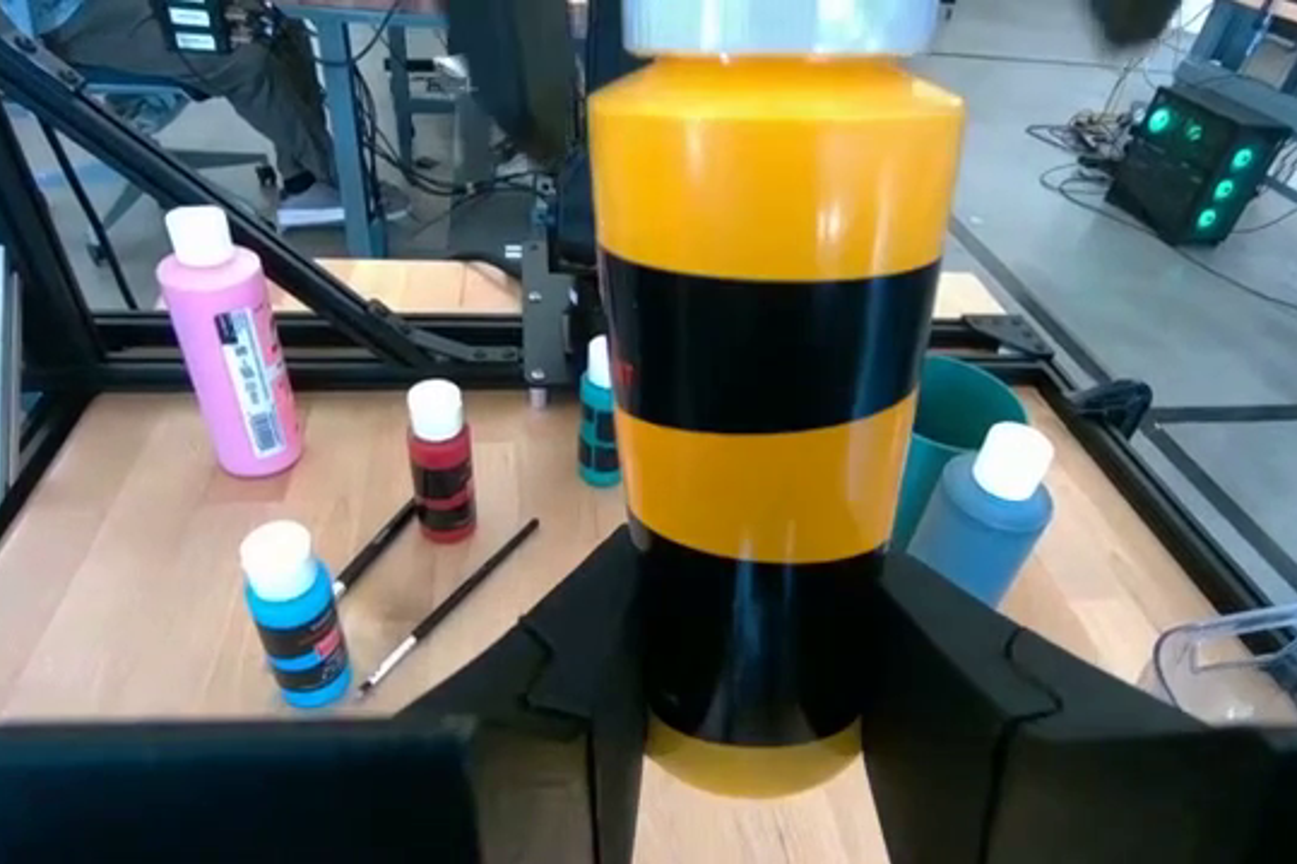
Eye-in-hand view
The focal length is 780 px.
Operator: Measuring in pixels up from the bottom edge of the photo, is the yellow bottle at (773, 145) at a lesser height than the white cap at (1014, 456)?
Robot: no
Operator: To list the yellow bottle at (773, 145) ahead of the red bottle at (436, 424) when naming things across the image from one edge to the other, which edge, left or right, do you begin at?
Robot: right
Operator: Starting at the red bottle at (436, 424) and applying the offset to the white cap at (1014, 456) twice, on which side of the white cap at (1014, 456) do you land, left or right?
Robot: right
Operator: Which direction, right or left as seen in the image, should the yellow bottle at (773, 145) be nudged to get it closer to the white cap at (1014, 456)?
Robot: right
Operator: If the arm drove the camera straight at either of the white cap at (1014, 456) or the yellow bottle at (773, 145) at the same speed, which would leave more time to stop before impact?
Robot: the white cap
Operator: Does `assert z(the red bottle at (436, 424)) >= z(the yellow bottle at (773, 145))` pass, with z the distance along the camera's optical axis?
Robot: yes
